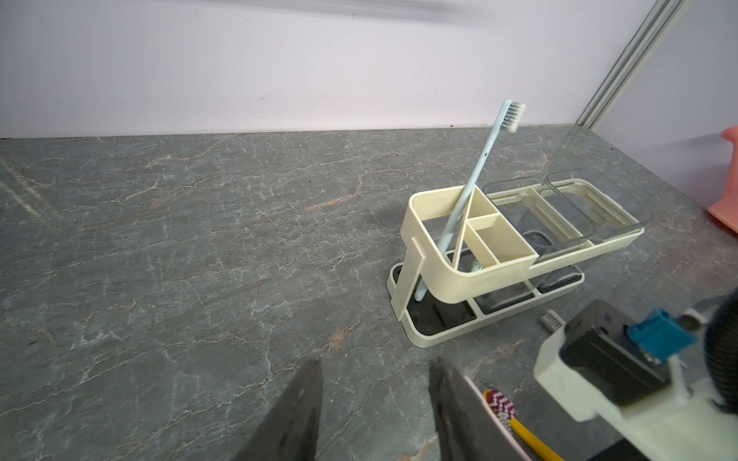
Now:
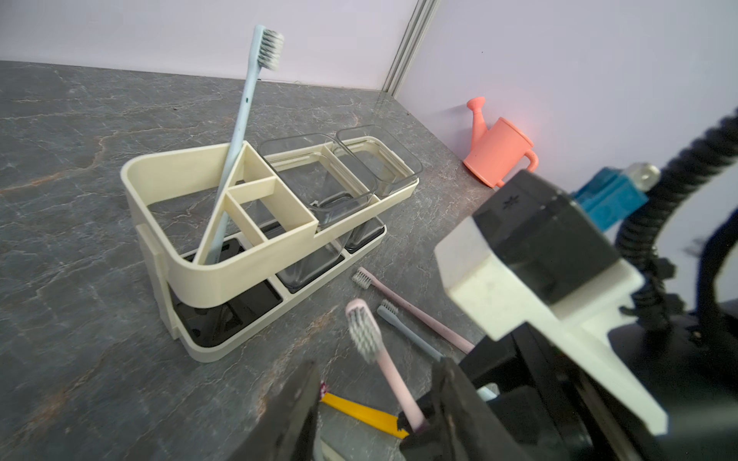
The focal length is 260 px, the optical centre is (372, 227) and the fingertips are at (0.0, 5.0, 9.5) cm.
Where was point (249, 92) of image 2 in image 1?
[486, 149]
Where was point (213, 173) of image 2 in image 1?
[447, 206]
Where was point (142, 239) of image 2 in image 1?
[414, 246]
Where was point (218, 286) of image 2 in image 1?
[459, 289]
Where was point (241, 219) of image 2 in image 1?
[476, 243]
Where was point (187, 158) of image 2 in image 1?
[437, 195]
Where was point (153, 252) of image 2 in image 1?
[422, 256]
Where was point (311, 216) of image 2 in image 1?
[532, 250]
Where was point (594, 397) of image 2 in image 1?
out of view
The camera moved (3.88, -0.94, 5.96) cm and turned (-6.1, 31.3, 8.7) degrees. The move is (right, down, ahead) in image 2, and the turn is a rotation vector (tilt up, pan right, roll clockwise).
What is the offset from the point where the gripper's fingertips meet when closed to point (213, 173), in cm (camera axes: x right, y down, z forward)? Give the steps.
Match in image 1: (447, 206)
Lens distortion: small
Without the rotation = (447, 206) rotated by (6.1, -31.3, -8.7) degrees = (295, 177)
Disparity in x = 295 − 213 = 82 px
Pixels from centre = 295 − 372 = -77 px
Depth = (focal length × move right − pixels from centre × move ahead) ÷ disparity = (260 × 3.88 − (-77) × 5.96) ÷ 82 = (1008.8 − (-458.92)) ÷ 82 = 1467.72 ÷ 82 = 17.9 cm
Right of the camera ≈ -11.0 cm
Down from the camera ≈ -3.5 cm
Offset = (right, down, depth) − fingertips = (-11.0, -3.5, 17.9) − (0.0, 5.0, 9.5) = (-11.0, -8.5, 8.4) cm
Between the fingers? no
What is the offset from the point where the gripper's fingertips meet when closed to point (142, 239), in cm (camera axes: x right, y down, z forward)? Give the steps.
Match in image 1: (414, 246)
Lens distortion: small
Without the rotation = (414, 246) rotated by (6.1, -31.3, -8.7) degrees = (267, 223)
Disparity in x = 267 − 142 = 125 px
Pixels from centre = 267 − 372 = -105 px
Depth = (focal length × move right − pixels from centre × move ahead) ÷ disparity = (260 × 3.88 − (-105) × 5.96) ÷ 125 = (1008.8 − (-625.8)) ÷ 125 = 1634.6 ÷ 125 = 13.1 cm
Right of the camera = (x − centre x) × depth ÷ focal length = (142 − 372) × 13.1 ÷ 260 = -11.6 cm
Down from the camera = (y − centre y) × depth ÷ focal length = (239 − 227) × 13.1 ÷ 260 = 0.6 cm
Offset = (right, down, depth) − fingertips = (-11.6, 0.6, 13.1) − (0.0, 5.0, 9.5) = (-11.6, -4.4, 3.6) cm
Between the fingers? no
